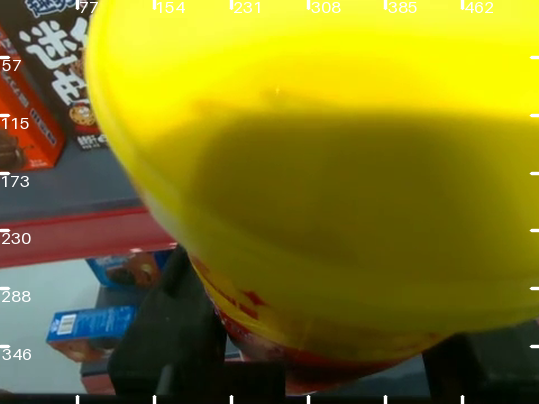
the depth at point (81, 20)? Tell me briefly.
About 26.2 cm from the camera.
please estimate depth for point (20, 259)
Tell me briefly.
Looks like 31.1 cm.
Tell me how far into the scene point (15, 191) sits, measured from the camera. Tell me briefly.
Roughly 32.0 cm from the viewpoint.
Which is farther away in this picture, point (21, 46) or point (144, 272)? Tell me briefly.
point (144, 272)
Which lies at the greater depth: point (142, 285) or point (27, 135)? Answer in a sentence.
That's point (142, 285).
